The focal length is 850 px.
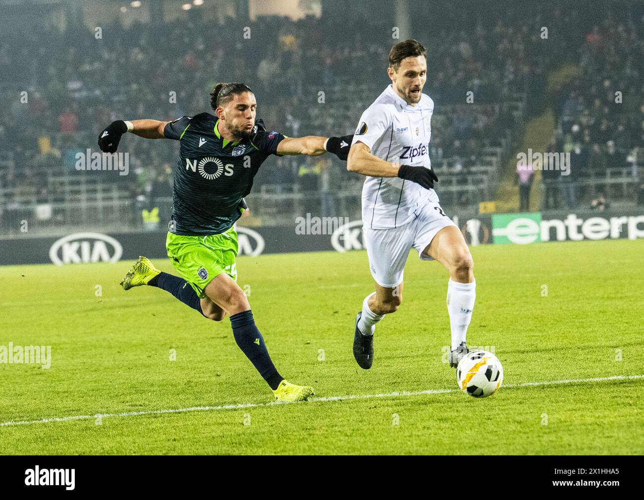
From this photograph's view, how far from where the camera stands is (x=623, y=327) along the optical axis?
7648 millimetres

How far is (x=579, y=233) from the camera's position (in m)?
17.9

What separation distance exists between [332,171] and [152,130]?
14.5 m

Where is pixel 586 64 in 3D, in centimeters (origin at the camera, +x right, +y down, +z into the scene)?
(737, -517, 2381)

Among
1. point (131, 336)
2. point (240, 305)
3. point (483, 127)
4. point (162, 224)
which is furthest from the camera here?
point (483, 127)

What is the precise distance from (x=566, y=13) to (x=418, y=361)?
20.9 metres

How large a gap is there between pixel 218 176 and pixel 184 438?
1.97 metres

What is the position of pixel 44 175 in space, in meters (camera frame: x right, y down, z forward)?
(-7.02, -1.90, 21.62)

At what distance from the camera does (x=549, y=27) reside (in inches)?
968

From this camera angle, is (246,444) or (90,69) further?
(90,69)

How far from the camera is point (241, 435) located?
4617mm

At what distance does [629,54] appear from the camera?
23703 mm

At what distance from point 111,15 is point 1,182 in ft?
24.0

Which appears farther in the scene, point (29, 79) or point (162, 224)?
point (29, 79)

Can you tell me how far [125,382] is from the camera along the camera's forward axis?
6.54m

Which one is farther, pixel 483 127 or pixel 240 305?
pixel 483 127

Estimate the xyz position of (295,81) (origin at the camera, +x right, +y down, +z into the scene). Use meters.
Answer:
(-0.74, -4.78, 24.16)

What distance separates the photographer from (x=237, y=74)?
24.3m

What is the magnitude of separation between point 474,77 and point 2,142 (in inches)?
515

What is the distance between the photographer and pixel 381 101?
5.71m

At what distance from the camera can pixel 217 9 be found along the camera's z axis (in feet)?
85.5

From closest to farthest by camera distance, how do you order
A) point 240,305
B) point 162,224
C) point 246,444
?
point 246,444, point 240,305, point 162,224

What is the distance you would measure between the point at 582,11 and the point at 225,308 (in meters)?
22.1
